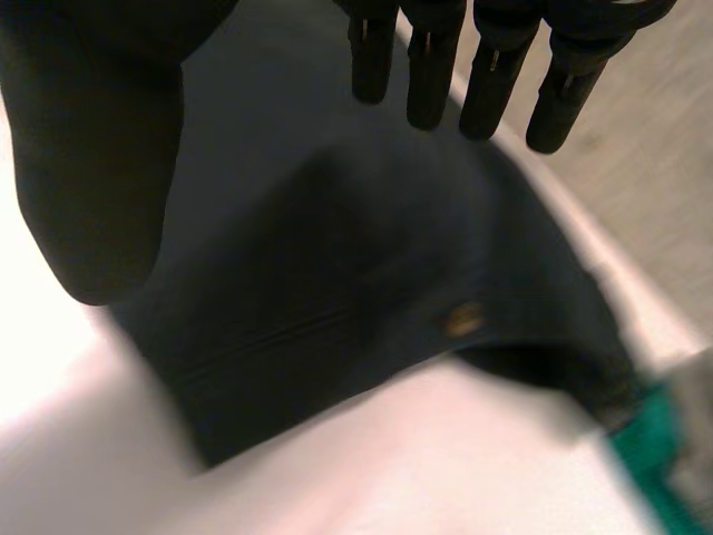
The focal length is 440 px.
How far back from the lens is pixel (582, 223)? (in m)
0.623 m.
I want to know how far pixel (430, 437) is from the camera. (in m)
0.258 m.
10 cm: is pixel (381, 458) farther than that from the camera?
Yes.
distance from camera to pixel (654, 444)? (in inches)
12.4 in.
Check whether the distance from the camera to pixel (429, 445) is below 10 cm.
No.
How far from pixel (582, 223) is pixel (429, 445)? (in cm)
49.2 cm.
